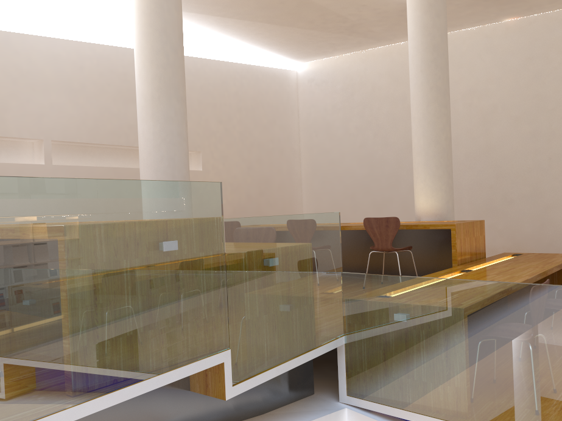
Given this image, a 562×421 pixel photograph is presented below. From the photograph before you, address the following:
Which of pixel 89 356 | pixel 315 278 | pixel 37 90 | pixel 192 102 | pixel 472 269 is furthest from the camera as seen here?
pixel 192 102

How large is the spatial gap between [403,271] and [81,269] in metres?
4.63

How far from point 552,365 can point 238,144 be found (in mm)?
6042

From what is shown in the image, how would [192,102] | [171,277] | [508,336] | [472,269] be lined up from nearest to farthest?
1. [171,277]
2. [508,336]
3. [472,269]
4. [192,102]

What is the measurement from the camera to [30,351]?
1.70m

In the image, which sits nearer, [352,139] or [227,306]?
[227,306]

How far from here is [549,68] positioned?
663 cm

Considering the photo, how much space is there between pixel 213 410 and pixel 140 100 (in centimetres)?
287

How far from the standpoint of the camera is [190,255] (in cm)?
229

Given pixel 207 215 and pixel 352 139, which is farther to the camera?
pixel 352 139

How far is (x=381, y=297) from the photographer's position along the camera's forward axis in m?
3.14

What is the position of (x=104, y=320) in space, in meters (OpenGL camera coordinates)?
(-0.63, -0.39, -1.93)

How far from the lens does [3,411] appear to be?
1627mm

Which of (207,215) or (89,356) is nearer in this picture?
(89,356)

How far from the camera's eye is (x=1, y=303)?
64.3 inches

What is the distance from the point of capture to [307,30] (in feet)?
23.8

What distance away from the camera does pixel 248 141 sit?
320 inches

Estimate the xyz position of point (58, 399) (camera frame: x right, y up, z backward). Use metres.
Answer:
(-0.73, -0.62, -1.77)

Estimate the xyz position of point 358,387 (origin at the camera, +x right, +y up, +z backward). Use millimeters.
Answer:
(476, -1084, -3275)

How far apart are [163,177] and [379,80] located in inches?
183

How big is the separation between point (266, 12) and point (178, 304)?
5205mm

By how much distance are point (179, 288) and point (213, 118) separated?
5627mm

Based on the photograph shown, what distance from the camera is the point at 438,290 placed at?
2.89 metres
